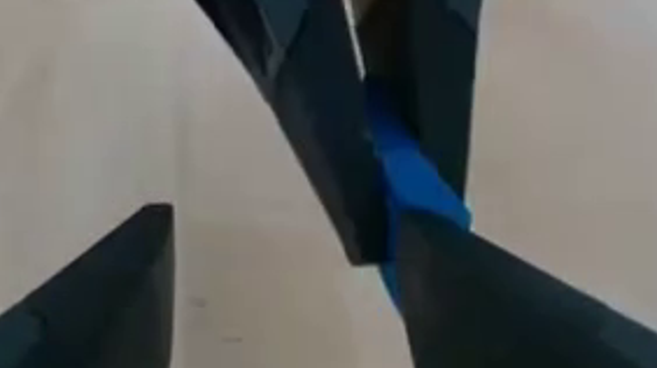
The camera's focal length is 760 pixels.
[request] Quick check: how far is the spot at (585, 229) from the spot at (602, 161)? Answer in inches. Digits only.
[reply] 1.3
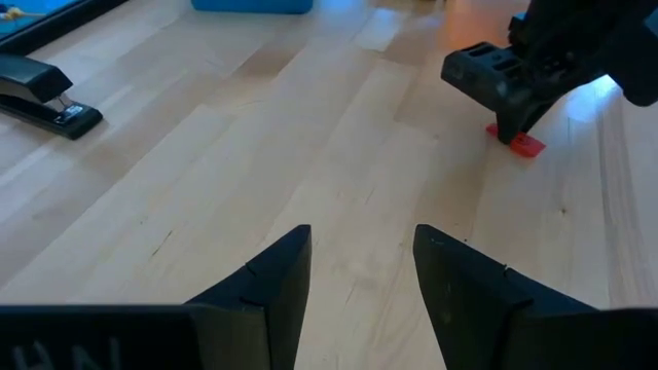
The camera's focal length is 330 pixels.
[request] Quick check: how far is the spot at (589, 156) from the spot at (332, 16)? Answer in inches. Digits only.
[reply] 14.2
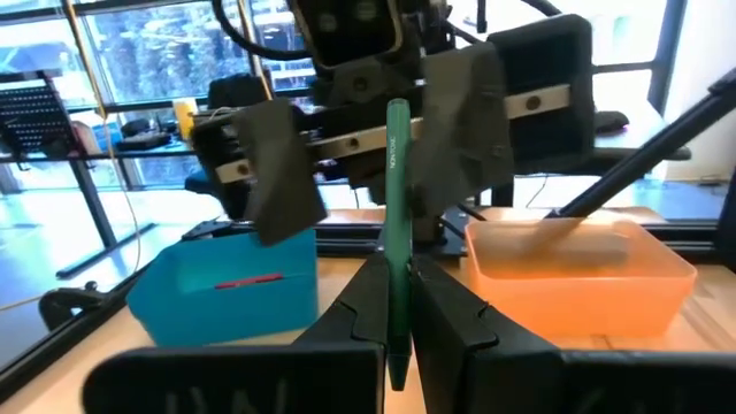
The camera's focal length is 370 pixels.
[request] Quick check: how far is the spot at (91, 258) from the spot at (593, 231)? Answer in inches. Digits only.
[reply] 114.4
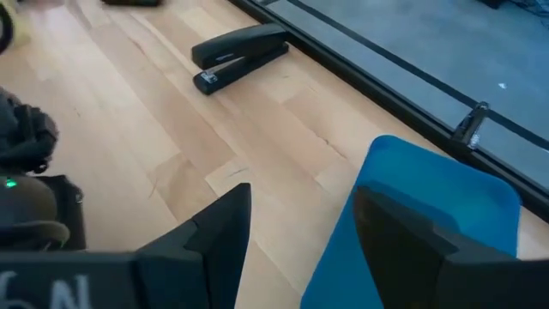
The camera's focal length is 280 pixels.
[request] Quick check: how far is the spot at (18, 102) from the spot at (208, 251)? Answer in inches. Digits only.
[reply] 9.3
